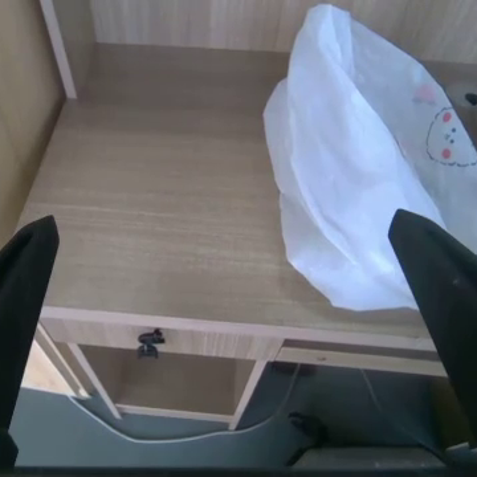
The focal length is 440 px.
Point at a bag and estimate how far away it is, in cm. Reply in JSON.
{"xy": [374, 157], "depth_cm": 39.2}
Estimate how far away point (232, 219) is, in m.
0.499
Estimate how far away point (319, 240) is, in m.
0.418
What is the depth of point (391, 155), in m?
0.391
